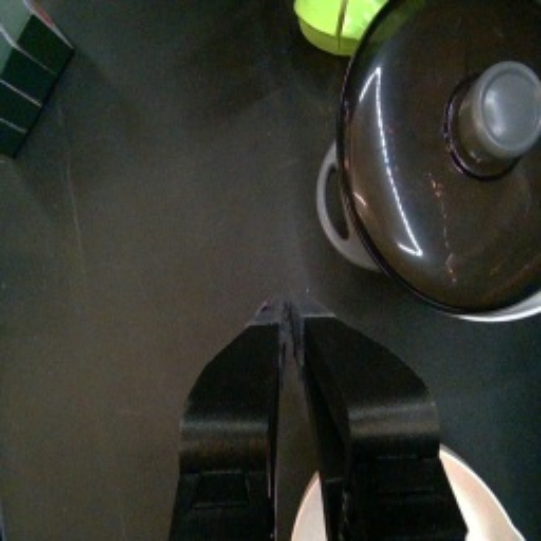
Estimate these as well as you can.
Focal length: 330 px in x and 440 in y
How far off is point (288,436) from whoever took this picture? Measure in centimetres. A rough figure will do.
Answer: It's about 21 centimetres away.
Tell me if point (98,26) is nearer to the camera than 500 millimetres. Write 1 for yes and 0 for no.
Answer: 1
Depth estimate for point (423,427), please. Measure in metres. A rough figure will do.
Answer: Roughly 0.07 metres.
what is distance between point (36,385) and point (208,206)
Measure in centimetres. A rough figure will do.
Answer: Close to 18 centimetres.
